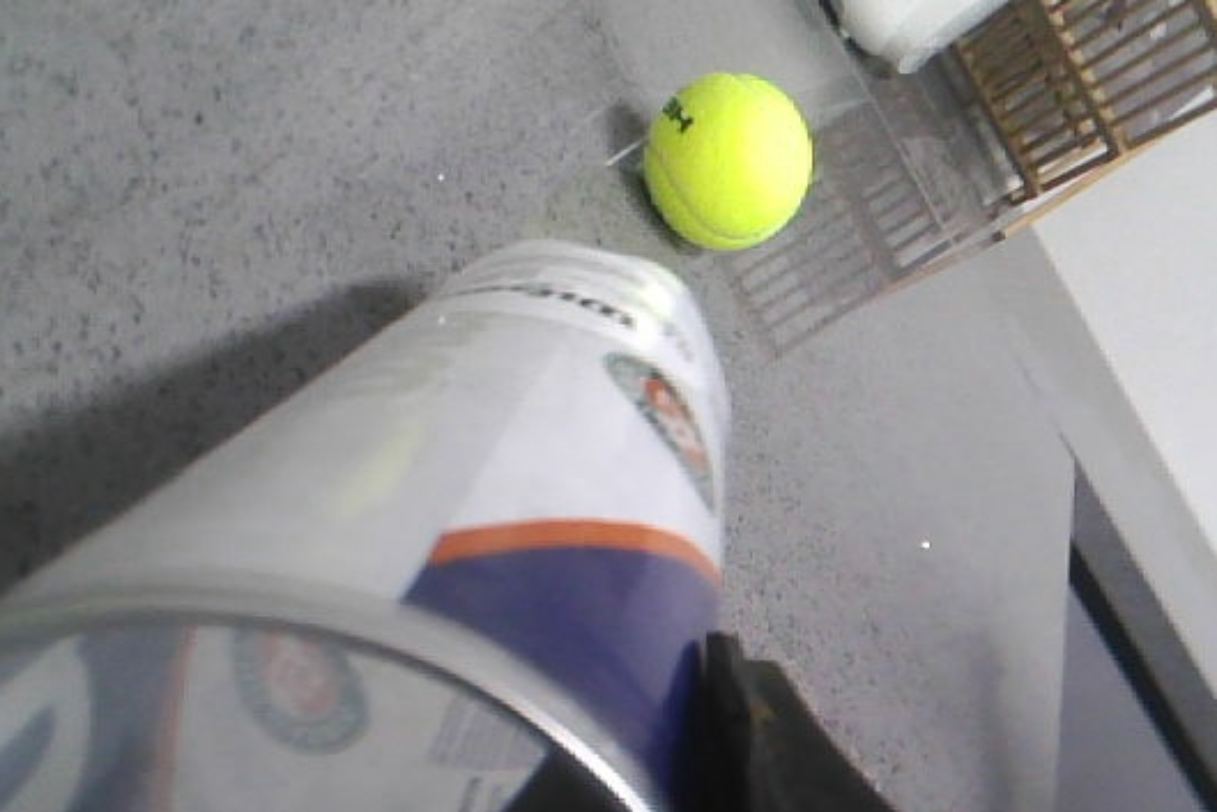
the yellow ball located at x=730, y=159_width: 6 cm.
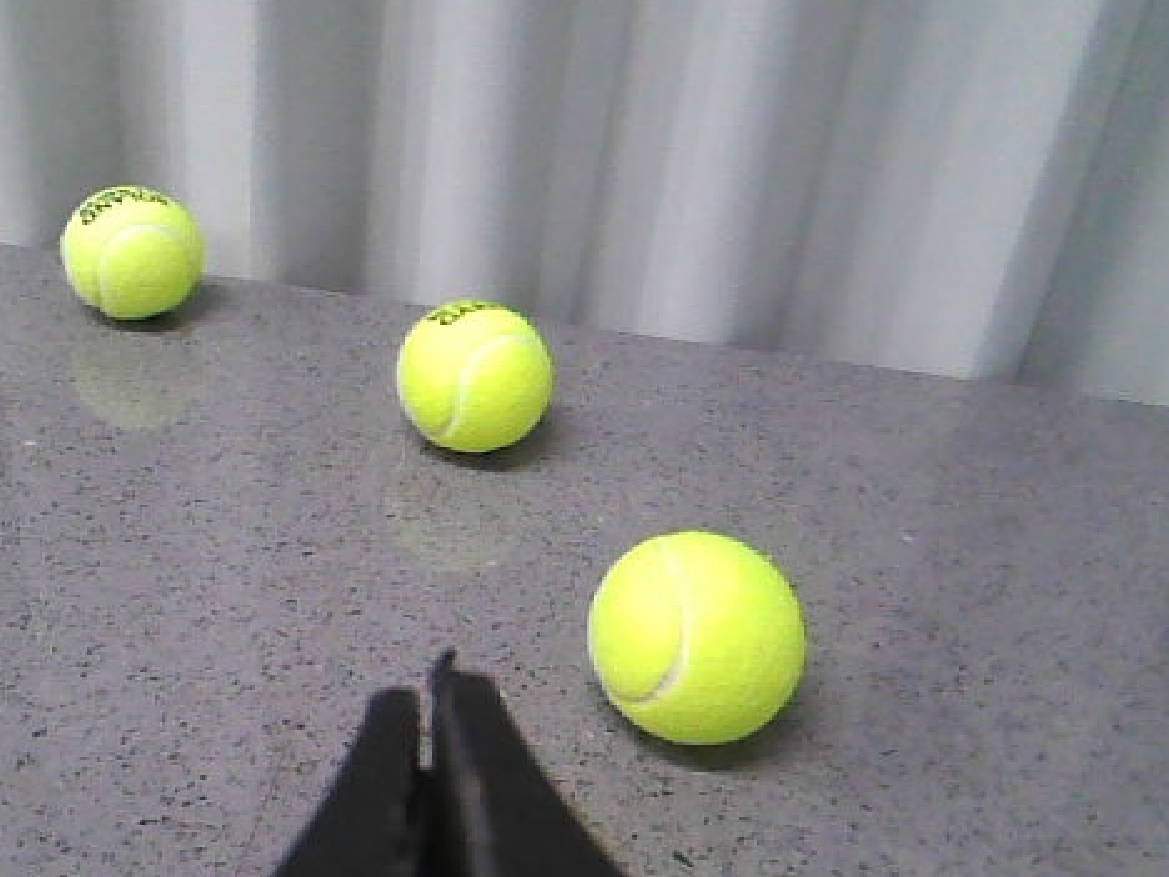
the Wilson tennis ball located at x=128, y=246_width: 7 cm.
